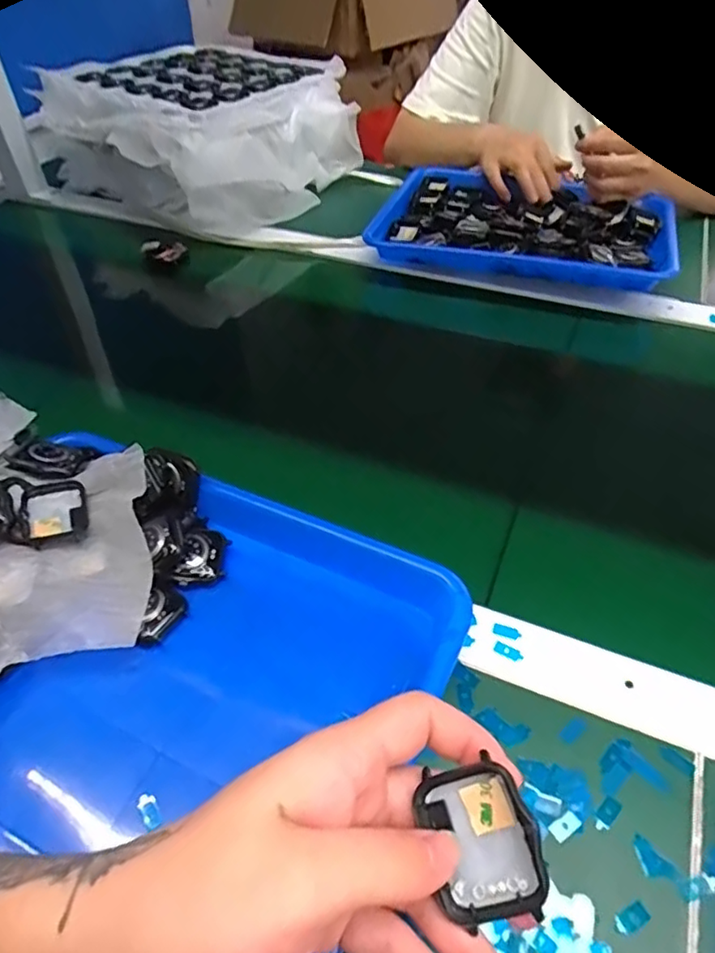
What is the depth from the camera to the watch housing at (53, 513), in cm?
38.4
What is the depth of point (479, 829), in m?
0.193
